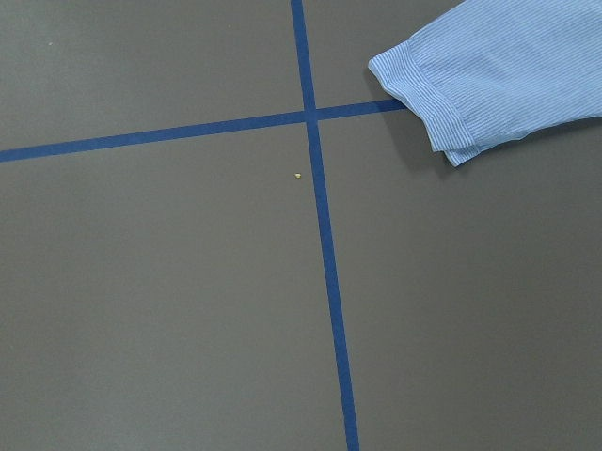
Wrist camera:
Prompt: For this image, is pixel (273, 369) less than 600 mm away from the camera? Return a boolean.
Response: true

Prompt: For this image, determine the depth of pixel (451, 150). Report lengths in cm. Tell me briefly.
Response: The range from the camera to pixel (451, 150) is 35.9 cm.

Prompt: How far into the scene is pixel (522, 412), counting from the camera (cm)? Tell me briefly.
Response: Pixel (522, 412) lies at roughly 35.7 cm from the camera.

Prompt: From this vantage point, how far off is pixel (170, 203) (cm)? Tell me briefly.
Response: Looking through the camera, pixel (170, 203) is about 37.2 cm away.

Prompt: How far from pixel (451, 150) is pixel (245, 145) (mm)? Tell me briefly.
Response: The 3D distance between pixel (245, 145) and pixel (451, 150) comes to 171 mm.

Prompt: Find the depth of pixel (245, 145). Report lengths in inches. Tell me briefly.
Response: The depth of pixel (245, 145) is 14.7 in.

